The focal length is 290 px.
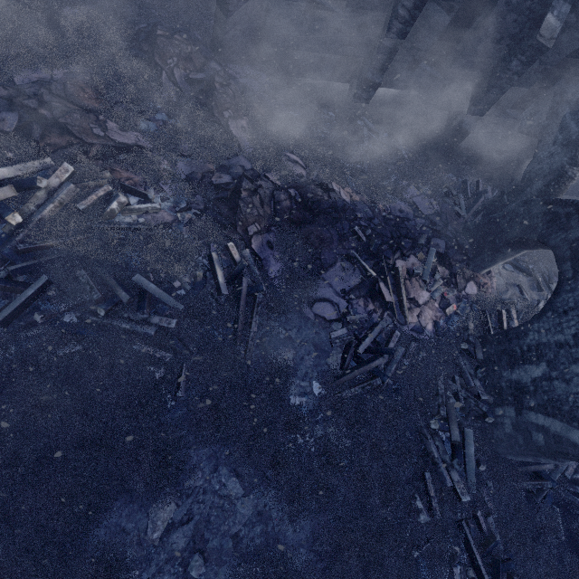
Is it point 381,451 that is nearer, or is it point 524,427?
point 381,451

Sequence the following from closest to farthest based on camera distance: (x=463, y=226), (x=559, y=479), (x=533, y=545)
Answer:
(x=533, y=545)
(x=559, y=479)
(x=463, y=226)

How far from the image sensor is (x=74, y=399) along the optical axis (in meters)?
5.14

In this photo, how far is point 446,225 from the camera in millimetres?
10812

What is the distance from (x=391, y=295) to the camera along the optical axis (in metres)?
8.76

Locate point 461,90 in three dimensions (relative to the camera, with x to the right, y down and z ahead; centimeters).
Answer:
(677, -784, 1138)

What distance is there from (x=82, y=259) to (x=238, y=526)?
20.2 ft

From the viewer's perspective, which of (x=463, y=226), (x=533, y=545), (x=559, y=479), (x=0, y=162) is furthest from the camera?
(x=463, y=226)

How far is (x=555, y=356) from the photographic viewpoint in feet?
23.5

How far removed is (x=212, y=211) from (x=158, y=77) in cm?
507

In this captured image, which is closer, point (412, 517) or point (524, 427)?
point (412, 517)

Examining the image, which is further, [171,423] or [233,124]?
[233,124]

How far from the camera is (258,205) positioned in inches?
314

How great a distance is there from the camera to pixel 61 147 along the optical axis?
6867 mm

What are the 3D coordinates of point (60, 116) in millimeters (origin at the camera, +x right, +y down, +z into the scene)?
(-5394, -4075, 6809)

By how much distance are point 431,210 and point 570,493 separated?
1003 centimetres

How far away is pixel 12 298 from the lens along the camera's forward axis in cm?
568

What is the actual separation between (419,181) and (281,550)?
1301cm

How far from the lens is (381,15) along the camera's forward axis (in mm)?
9703

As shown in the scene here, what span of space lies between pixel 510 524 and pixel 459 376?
3560 millimetres

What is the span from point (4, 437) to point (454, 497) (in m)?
9.30

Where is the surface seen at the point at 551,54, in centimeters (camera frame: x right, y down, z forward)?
(916, -821, 1012)

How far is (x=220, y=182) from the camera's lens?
25.7 ft
